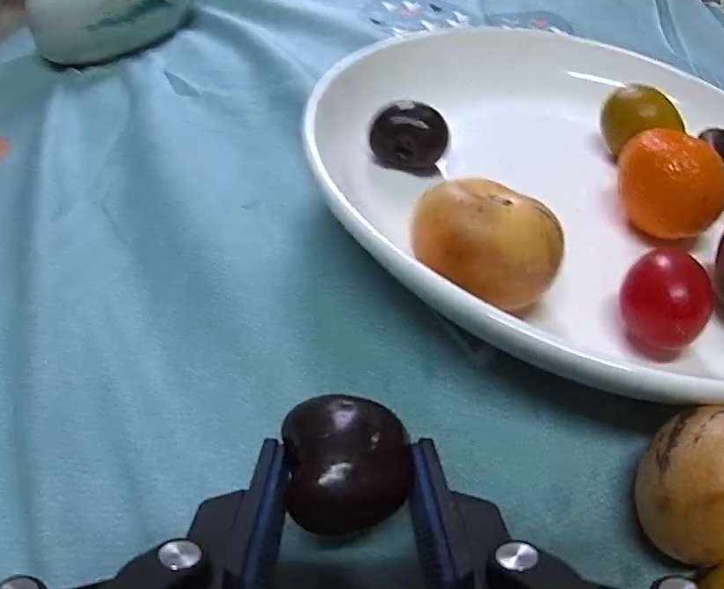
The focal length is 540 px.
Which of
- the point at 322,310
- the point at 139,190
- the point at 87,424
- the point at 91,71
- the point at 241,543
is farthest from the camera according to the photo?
the point at 91,71

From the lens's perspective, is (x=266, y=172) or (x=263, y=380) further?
(x=266, y=172)

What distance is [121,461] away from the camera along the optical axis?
0.440 ft

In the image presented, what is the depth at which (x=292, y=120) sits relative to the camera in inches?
10.47

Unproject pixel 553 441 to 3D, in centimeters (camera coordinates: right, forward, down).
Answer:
(5.4, 14.2, 4.1)

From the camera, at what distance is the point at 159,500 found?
0.418 ft

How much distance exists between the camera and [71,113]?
0.280 meters

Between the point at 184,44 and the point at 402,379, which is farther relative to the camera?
the point at 184,44

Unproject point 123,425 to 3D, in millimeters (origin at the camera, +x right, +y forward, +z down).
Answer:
(-69, 143, 37)

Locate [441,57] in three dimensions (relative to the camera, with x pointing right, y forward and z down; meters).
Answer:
(0.043, 0.269, -0.127)

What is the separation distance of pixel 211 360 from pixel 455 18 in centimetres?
35.4

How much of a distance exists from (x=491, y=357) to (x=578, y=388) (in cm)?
2.9

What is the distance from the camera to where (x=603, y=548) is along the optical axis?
0.120m

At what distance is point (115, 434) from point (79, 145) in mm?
181

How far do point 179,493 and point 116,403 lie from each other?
37mm

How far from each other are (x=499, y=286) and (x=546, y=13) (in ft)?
1.191

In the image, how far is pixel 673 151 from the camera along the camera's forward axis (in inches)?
6.81

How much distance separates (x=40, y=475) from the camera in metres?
0.128

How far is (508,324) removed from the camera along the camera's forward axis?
12.6cm

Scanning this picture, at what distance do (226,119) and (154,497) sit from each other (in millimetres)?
203

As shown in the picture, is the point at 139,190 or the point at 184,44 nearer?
the point at 139,190

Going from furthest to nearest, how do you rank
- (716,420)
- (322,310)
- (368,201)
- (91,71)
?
1. (91,71)
2. (368,201)
3. (322,310)
4. (716,420)

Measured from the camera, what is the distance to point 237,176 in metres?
0.231
